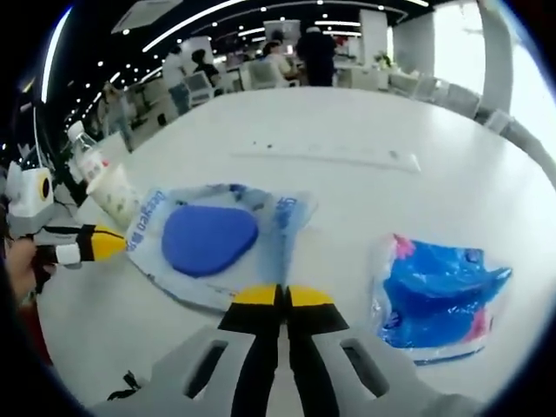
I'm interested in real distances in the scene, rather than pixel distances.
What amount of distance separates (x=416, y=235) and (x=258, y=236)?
0.149m

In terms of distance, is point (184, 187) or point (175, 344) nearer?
point (175, 344)

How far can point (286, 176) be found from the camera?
22.5 cm

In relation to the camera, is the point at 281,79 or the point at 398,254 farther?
the point at 281,79

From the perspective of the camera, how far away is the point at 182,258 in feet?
0.454

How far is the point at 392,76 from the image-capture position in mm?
1901

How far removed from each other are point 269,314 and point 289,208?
88mm

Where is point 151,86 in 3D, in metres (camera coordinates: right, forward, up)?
(-3.295, 3.041, 2.996)

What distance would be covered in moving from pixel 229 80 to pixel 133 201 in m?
3.476

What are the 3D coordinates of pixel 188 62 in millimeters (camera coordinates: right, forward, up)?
(-1582, 2124, 2430)

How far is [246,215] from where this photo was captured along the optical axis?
0.541 feet

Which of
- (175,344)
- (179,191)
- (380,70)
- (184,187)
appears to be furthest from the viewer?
(380,70)

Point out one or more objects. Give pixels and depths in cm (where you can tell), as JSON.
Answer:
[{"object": "long flat cover strip", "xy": [326, 156], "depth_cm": 24.7}, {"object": "water bottle", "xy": [87, 156]}, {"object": "paper cup", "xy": [117, 195]}, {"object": "blue packet", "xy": [439, 300]}]

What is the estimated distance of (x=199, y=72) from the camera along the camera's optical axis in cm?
185.1

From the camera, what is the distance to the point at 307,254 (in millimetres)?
148

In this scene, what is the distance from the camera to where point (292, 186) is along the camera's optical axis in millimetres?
210

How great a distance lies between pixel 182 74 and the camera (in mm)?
2250

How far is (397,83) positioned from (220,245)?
3176mm
